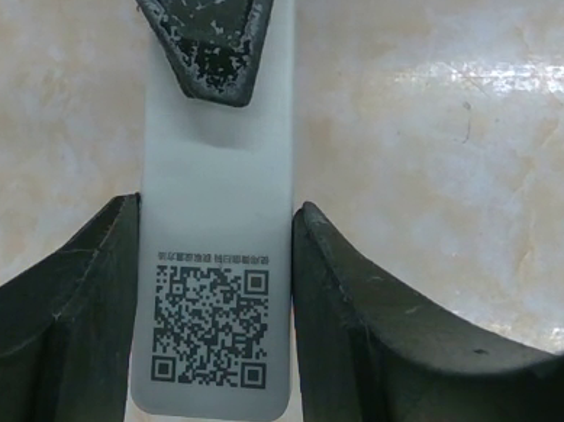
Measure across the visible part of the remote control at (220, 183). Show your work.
Actual size ≈ 3.3 cm
Opposite edges: (143, 182), (292, 184)
Size in pixels = √((292 - 143)² + (184 - 182)²) = 149 px
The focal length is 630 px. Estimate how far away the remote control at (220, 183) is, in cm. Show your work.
Depth = focal length × actual size / size in pixels = 630 × 3.3 / 149 = 14.0 cm
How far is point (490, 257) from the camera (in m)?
0.30
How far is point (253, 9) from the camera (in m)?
0.12
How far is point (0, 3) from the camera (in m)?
0.42
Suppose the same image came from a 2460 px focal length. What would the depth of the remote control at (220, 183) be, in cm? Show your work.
Depth = focal length × actual size / size in pixels = 2460 × 3.3 / 149 = 54.5 cm
